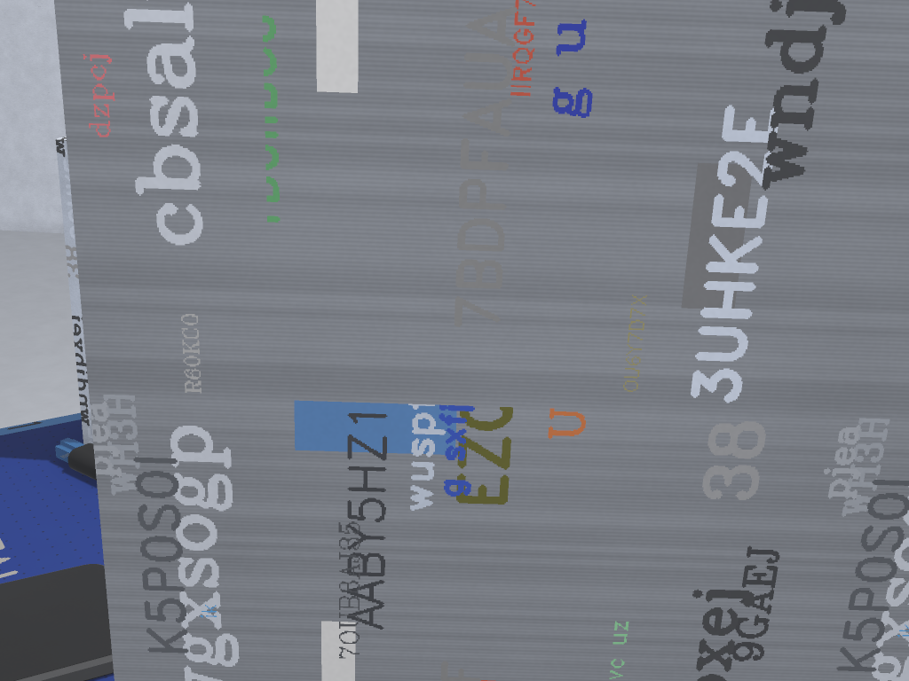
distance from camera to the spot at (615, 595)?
Around 155 mm.
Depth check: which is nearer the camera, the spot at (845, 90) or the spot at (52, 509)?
The spot at (845, 90), it seems.
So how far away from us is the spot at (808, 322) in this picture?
140 mm or so.
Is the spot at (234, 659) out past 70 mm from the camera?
Yes.
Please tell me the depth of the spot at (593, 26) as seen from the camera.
It's about 127 mm away.
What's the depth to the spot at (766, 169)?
The camera is 133 mm from the spot at (766, 169).
